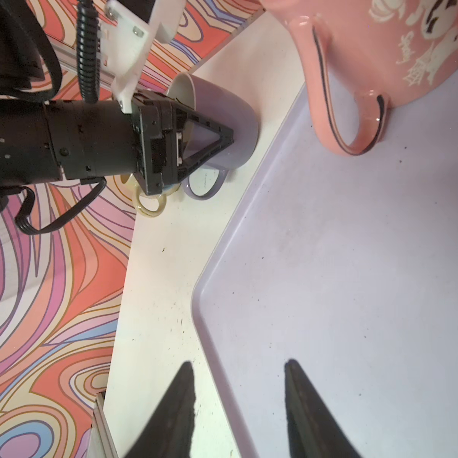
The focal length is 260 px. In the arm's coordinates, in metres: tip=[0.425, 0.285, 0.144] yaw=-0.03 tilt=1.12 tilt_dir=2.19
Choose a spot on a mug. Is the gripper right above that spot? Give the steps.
Mug: pixel (387, 45)
Where the gripper would land: (378, 350)
Gap right in the image ≈ 0.058 m
Gap up in the image ≈ 0.147 m
Image right, in the arm's axes = (cos(yaw), sin(yaw)) = (cos(-0.03), sin(-0.03)) = (1.000, -0.030)
Image up, in the arm's axes = (-sin(yaw), cos(yaw)) = (0.030, 1.000)
Move = gap right × image right + gap up × image up = 0.058 × (1.000, -0.030) + 0.147 × (0.030, 1.000) = (0.062, 0.145) m
Goal = tip + move = (0.425, 0.285) + (0.062, 0.145) = (0.487, 0.430) m
Distance to move = √(0.062² + 0.145²) = 0.158 m
Lined up (within 0.02 m)? 0.158 ≥ 0.02, so no
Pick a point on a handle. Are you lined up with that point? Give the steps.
Handle: pixel (308, 31)
Where the gripper would land: (378, 350)
Gap right in the image ≈ 0.036 m, after correcting for the viewing angle (in raw pixels, the point is left of the landing spot)
Gap up in the image ≈ 0.147 m
Image right, in the arm's axes = (cos(yaw), sin(yaw)) = (cos(-0.03), sin(-0.03)) = (1.000, -0.030)
Image up, in the arm's axes = (-sin(yaw), cos(yaw)) = (0.030, 1.000)
Move = gap right × image right + gap up × image up = 0.036 × (1.000, -0.030) + 0.147 × (0.030, 1.000) = (0.040, 0.146) m
Goal = tip + move = (0.425, 0.285) + (0.040, 0.146) = (0.465, 0.431) m
Distance to move = √(0.040² + 0.146²) = 0.151 m
Lined up (within 0.02 m)? 0.151 ≥ 0.02, so no
